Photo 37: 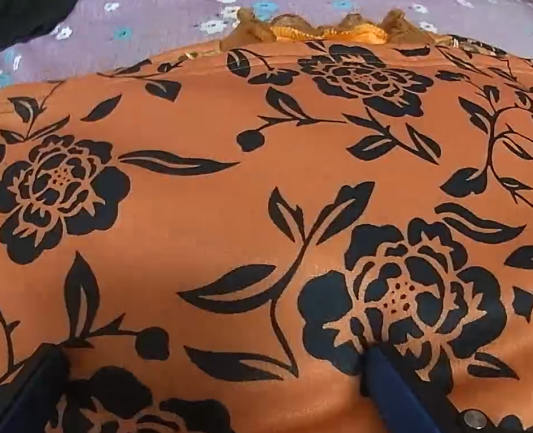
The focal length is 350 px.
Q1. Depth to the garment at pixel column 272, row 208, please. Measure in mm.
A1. 127

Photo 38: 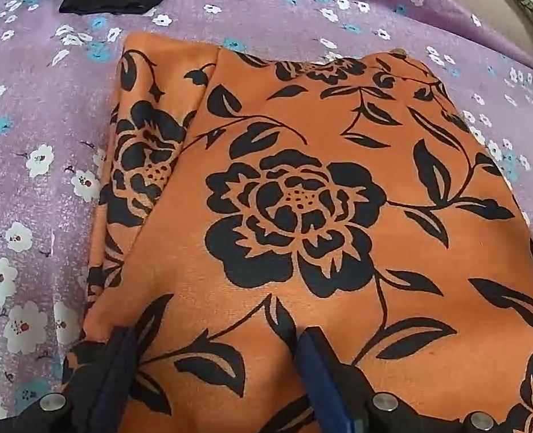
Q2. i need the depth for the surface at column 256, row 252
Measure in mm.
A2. 138

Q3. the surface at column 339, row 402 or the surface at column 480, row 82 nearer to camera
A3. surface at column 339, row 402

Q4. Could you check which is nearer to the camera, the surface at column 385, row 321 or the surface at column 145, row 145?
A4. surface at column 385, row 321

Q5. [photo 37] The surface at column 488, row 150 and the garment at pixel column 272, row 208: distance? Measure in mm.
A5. 118

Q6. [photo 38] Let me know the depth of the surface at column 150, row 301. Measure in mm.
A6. 124

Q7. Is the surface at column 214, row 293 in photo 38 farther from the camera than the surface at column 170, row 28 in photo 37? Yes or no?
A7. No.

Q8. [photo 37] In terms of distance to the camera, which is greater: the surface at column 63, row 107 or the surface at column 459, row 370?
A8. surface at column 63, row 107

